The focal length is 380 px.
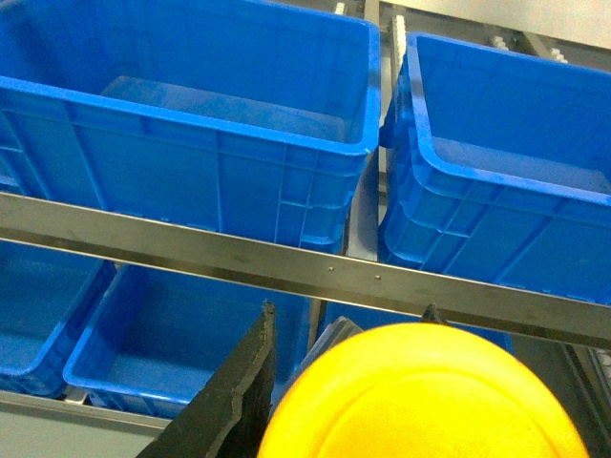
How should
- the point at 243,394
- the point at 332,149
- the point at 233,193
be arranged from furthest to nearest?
the point at 233,193
the point at 332,149
the point at 243,394

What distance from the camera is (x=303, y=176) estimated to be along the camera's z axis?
0.363m

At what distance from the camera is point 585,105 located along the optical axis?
585mm

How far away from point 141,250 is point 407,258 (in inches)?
12.60

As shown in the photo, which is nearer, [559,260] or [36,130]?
[36,130]

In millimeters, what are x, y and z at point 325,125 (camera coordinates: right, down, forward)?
(21, -188, 626)

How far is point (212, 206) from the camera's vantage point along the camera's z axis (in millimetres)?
410

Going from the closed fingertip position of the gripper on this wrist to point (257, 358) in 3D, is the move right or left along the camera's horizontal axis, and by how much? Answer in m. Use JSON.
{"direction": "left", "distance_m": 0.020}

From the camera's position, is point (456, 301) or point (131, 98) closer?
point (456, 301)

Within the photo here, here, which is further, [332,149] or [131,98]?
[131,98]

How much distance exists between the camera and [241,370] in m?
0.075

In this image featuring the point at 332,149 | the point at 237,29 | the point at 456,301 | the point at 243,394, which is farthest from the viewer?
the point at 237,29

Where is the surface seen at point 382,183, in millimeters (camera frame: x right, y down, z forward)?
(105, -84, 572)

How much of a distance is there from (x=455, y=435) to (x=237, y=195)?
346mm

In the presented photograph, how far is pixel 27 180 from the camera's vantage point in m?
0.414

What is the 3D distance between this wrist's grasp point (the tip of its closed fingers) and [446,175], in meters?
0.273

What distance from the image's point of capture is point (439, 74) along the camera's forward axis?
1.881 feet

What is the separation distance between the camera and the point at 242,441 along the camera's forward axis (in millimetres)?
70

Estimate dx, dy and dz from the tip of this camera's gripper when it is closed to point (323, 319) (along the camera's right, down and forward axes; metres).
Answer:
(0.015, 0.152, 0.740)

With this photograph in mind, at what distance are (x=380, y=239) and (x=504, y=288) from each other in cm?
15.3

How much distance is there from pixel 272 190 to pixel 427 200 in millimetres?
152

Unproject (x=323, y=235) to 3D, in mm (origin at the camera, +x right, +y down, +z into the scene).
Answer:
(12, -5, 431)

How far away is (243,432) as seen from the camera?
7.0cm

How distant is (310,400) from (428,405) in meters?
0.035

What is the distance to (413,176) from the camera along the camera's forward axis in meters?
0.376

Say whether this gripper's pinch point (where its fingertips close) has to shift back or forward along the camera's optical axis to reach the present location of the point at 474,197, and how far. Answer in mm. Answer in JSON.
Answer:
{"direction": "forward", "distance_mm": 255}

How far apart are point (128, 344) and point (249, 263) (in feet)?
1.843
